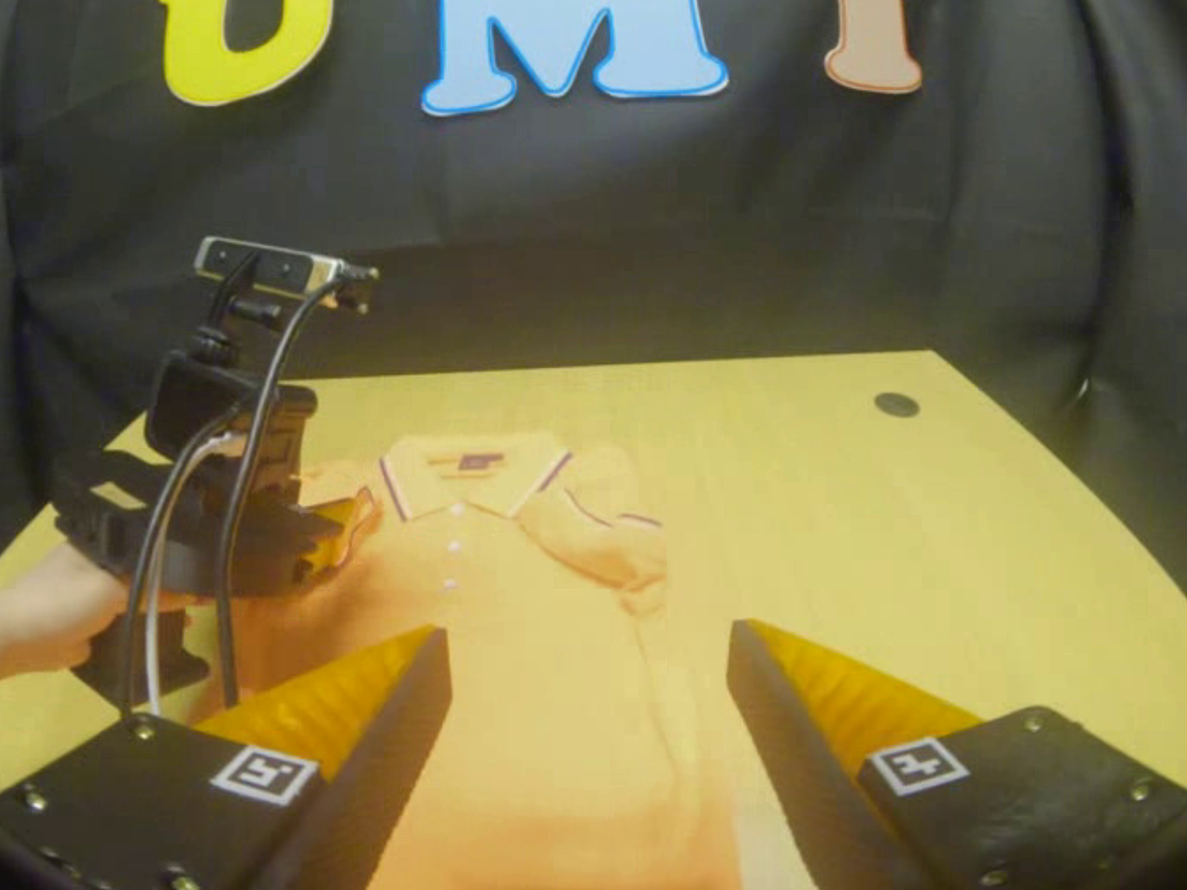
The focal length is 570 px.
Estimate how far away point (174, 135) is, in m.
0.543
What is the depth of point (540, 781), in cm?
22.9
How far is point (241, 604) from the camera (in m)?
0.333
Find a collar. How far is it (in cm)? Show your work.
Position in the image: (515, 459)
Edge pixels: (385, 480), (556, 473)
Size in pixels = sqrt((556 - 385)^2 + (480 - 473)^2) = 171 px
Physical size: about 15.3 cm
Distance = focal length * physical size / size in pixels = 570 * 15.3 / 171 = 51.0 cm
